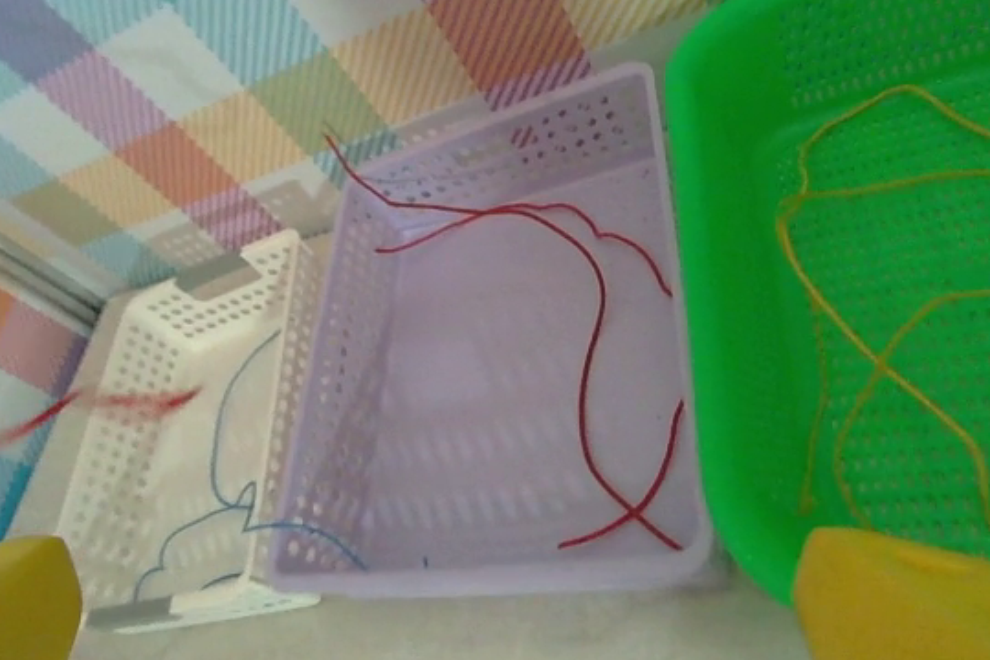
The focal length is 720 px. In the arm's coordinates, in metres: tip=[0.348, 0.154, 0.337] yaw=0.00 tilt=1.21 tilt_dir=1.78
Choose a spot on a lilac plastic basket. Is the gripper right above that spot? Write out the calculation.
Lilac plastic basket: pixel (437, 451)
Going straight down, the gripper lands: below the picture
Offset right in the picture ≈ -0.172 m
Offset up in the picture ≈ 0.208 m
Picture right, in the arm's axes = (cos(yaw), sin(yaw)) = (cos(0.00), sin(0.00)) = (1.000, 0.000)
Picture up, in the arm's axes = (-sin(yaw), cos(yaw)) = (0.000, 1.000)
Move = offset right × picture right + offset up × picture up = -0.172 × (1.000, 0.000) + 0.208 × (0.000, 1.000) = (-0.172, 0.208) m
New position = tip + move = (0.348, 0.154) + (-0.172, 0.208) = (0.176, 0.362) m
Distance to move = √((-0.172)² + 0.208²) = 0.270 m
Lined up (within 0.02 m)? 0.270 ≥ 0.02, so no
